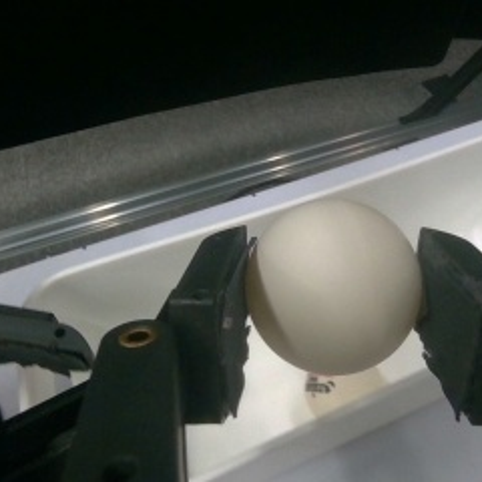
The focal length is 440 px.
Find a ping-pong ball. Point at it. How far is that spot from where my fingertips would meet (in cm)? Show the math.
Where the fingertips would meet: pixel (323, 265), depth ~ 11.2 cm
Ping-pong ball: pixel (332, 278), depth ~ 8.8 cm
Ahead = object depth - fingertip depth = 8.8 - 11.2 = -2.4 cm
Right of the fingertips ~ 0.0 cm
Down from the fingertips ~ 0.1 cm
Distance = sqrt(ahead**2 + right**2 + down**2) = sqrt((-2.4)**2 + 0.0**2 + 0.1**2) = 2.4 cm
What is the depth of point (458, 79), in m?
1.254
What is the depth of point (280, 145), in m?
1.306
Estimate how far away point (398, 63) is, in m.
1.303
